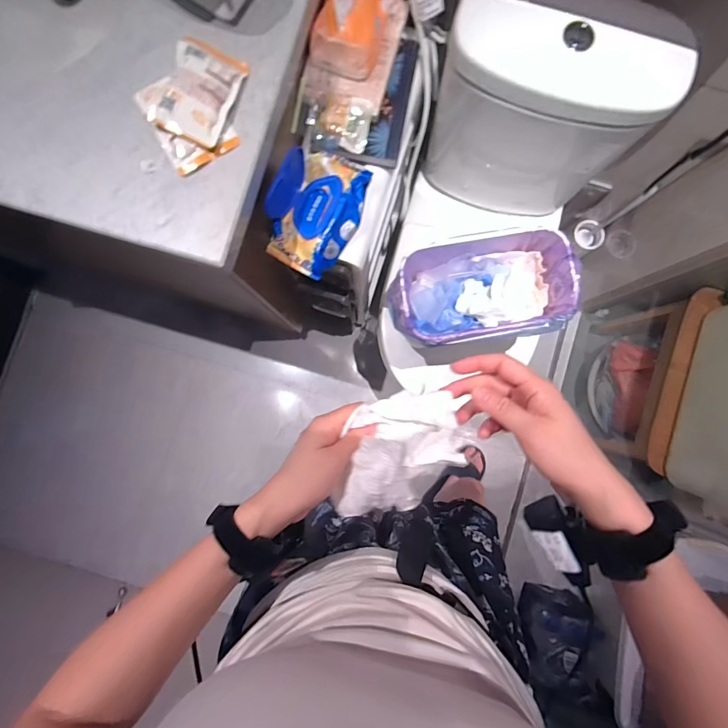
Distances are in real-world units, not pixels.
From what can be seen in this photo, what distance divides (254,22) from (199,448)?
3.879 ft

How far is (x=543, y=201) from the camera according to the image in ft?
3.174

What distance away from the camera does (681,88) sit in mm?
588

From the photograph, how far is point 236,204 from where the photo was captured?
0.504 meters

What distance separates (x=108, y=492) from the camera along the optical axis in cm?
141.3

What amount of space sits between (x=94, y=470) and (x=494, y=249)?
59.99 inches

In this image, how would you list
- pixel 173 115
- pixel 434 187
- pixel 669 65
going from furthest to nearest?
pixel 434 187 > pixel 669 65 > pixel 173 115

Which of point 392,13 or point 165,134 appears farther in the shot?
point 392,13

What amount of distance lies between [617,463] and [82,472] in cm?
188.9

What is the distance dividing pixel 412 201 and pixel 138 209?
65.8 cm

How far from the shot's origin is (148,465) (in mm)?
1390

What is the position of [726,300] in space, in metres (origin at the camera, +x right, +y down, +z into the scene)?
(0.815, -0.143, 0.894)

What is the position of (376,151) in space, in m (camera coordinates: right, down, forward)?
(0.020, -0.350, 0.658)

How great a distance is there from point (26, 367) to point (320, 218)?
1.363 m

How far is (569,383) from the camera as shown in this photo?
1329 mm

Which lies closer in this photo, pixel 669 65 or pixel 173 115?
pixel 173 115

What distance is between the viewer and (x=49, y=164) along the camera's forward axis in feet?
1.671

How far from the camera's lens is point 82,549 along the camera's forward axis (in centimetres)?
141.6

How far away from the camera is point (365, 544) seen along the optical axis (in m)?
0.465

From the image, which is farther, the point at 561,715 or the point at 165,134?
the point at 561,715

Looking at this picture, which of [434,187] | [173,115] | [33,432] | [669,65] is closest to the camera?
[173,115]

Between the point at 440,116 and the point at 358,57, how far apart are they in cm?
22.3

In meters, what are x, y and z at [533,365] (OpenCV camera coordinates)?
(0.587, 0.007, 1.370)
